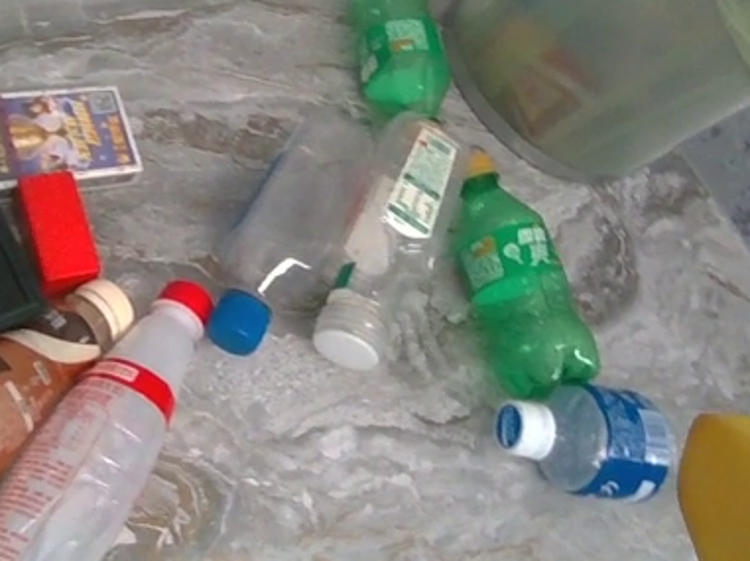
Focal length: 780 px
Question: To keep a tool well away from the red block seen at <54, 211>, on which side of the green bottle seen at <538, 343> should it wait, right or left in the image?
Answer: right

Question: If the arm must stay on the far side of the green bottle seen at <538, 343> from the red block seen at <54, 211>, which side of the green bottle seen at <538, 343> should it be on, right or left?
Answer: right

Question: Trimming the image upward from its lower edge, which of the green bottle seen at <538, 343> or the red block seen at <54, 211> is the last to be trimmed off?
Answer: the red block

